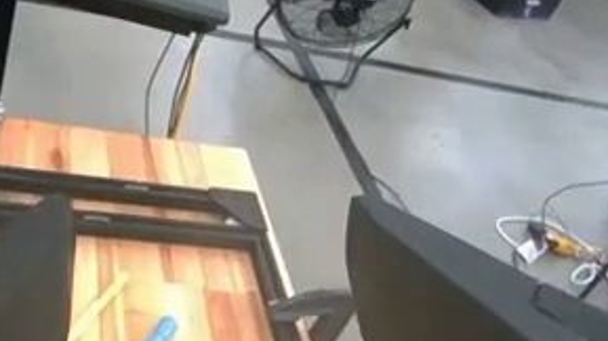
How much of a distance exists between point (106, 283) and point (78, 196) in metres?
0.115

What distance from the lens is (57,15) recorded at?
2.614 m

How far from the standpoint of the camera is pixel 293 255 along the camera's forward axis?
2.197 m

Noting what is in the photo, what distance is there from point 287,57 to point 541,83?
62.20 inches

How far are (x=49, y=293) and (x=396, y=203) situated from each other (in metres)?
2.578

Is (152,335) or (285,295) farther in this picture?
(285,295)

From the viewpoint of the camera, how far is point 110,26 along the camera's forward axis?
270.9 centimetres

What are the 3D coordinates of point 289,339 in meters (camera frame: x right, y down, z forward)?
(-0.019, 0.169, 0.715)

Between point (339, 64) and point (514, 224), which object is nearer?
point (514, 224)

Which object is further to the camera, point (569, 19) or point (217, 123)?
point (569, 19)

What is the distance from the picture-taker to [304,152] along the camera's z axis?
265.5cm

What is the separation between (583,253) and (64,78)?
200.3 cm

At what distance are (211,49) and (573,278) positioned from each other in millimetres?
1631

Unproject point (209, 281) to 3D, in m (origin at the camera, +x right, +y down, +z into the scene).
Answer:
(-0.103, 0.118, 0.737)

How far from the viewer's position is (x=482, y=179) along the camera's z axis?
2.985 meters

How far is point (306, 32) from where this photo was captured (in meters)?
3.050

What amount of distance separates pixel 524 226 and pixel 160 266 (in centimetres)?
231.6

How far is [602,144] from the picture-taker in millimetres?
3682

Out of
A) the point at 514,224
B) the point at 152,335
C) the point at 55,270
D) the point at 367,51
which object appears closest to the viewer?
the point at 55,270

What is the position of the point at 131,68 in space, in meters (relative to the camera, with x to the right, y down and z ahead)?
(-0.662, -0.391, 2.542)

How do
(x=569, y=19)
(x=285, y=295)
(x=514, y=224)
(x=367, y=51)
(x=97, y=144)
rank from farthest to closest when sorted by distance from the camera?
(x=569, y=19) > (x=367, y=51) > (x=514, y=224) > (x=97, y=144) > (x=285, y=295)

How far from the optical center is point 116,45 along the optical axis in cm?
261.6

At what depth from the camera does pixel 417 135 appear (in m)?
3.076
